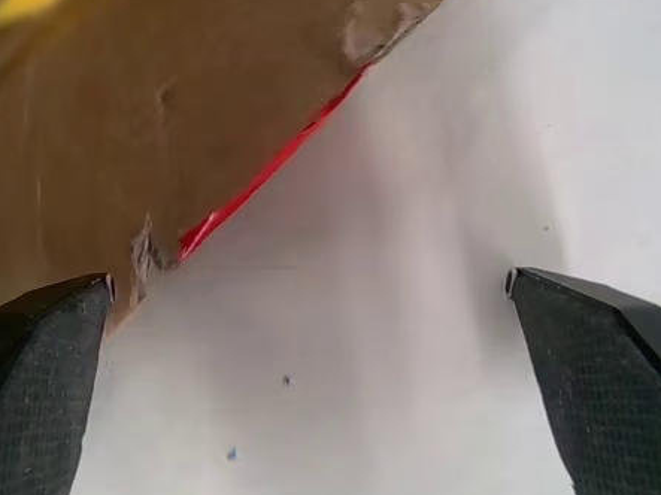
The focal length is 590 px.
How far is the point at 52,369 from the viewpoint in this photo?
7.4 centimetres

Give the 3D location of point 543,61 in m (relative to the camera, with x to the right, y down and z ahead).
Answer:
(0.043, -0.037, 0.120)

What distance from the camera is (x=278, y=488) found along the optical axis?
0.383 ft

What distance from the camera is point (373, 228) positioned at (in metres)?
0.12

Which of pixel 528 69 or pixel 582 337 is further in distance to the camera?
pixel 528 69

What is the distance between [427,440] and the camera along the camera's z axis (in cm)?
11.6

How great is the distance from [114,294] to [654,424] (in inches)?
3.29

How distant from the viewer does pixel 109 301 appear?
9.6cm

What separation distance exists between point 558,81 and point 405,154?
0.03m

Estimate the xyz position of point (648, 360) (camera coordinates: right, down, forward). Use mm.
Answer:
(37, 13, 70)

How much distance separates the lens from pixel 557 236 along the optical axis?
117 mm

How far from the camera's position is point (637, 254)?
11.7 cm

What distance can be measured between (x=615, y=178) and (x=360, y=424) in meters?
0.07

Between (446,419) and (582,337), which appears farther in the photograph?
(446,419)

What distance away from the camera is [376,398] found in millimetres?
117

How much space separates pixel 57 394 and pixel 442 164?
8.1 centimetres

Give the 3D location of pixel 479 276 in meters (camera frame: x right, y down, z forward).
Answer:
(0.029, 0.006, 0.117)

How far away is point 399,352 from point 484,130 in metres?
0.05

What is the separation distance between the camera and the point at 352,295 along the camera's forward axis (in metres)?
0.12

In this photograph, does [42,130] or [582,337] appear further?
[42,130]
